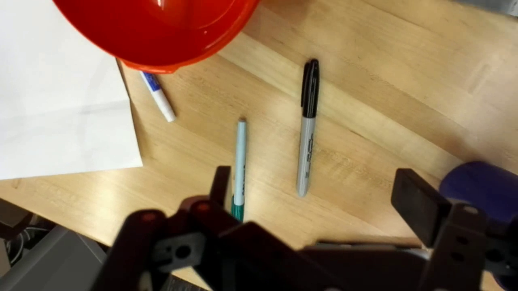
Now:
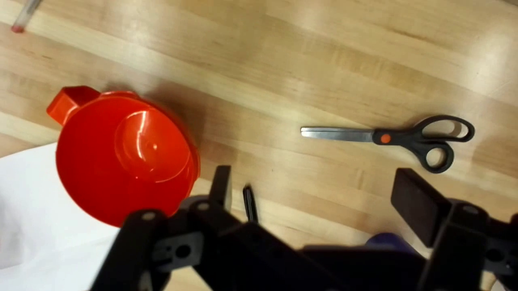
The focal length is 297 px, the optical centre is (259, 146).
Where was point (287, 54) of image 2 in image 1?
out of view
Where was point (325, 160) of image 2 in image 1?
[437, 33]
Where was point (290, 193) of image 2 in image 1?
[371, 77]
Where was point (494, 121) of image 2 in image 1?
out of view
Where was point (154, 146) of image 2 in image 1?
out of view
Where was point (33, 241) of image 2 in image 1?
out of view
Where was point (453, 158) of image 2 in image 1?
out of view
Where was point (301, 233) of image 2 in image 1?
[368, 140]
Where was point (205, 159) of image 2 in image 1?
out of view
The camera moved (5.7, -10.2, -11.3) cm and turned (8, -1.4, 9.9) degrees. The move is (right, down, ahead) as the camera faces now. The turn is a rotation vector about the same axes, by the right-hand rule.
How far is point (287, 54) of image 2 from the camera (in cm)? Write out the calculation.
Same point in image 1: out of view, so can't triangulate
Depth by eye ≈ 34.0 cm
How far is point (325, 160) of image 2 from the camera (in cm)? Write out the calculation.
Same point in image 1: (437, 33)
Lens distortion: small
Without the rotation = (437, 33) rotated by (-8, 1.4, -9.9) degrees = (420, 49)
Parallax in y = 49 - 160 = -111 px
Pixels from centre = 49 - 146 = -97 px
Depth = (focal length * move down - pixels from centre * move ahead) / parallax = (297 * (-10.2) - (-97) * (-11.3)) / (-111) = (-3029.4 - 1096.1) / (-111) = -4125.5 / (-111) = 37.2 cm
